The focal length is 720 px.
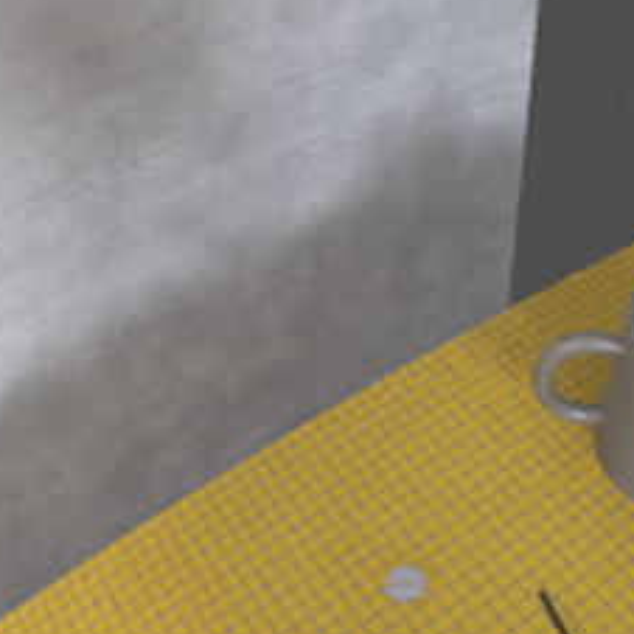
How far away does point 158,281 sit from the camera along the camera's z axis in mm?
634

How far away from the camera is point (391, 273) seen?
0.794 metres

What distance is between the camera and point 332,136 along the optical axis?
0.639 meters

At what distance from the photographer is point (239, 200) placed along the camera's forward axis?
2.069ft

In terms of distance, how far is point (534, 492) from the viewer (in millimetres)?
324

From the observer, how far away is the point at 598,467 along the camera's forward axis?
32.8 cm

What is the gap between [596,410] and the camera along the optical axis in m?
0.322

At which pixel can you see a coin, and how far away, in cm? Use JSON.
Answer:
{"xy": [405, 584], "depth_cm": 30.0}

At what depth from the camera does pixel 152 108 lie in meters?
0.534
